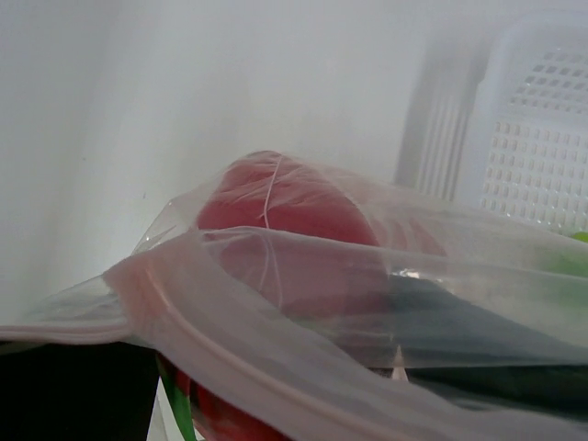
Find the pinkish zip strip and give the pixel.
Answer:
(231, 349)

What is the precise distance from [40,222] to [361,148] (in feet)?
1.210

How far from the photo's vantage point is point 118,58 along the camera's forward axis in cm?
41.4

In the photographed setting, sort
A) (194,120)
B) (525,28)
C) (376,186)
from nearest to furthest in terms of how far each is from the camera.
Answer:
(525,28) → (376,186) → (194,120)

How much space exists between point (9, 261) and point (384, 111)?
1.477 ft

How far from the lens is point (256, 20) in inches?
15.79

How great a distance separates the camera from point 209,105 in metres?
0.397

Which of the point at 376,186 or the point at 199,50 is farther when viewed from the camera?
the point at 199,50

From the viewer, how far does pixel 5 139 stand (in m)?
0.423

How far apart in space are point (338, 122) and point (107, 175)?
262 millimetres

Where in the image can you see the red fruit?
[277,207]

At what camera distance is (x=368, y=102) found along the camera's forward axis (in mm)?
379

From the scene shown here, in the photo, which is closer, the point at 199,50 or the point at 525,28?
the point at 525,28

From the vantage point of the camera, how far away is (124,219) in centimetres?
39.5

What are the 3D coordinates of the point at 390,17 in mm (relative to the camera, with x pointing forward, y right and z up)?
(386, 105, 222)

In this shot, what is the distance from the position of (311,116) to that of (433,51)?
0.145 m

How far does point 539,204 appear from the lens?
0.350 m

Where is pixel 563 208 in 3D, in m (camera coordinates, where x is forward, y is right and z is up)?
(0.347, 0.263, 0.015)

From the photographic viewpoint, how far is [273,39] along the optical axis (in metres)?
0.397
